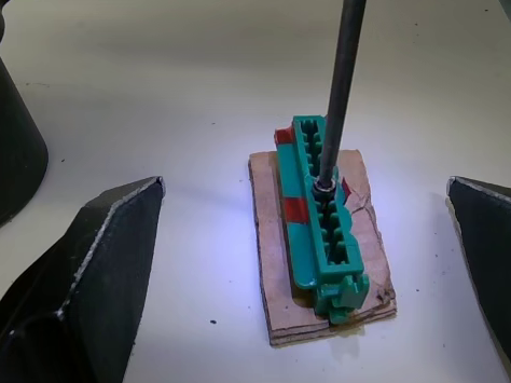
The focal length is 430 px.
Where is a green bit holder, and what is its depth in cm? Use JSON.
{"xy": [328, 265], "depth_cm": 8.3}
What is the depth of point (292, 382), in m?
0.082
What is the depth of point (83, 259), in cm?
6.5
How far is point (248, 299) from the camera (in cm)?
9.3
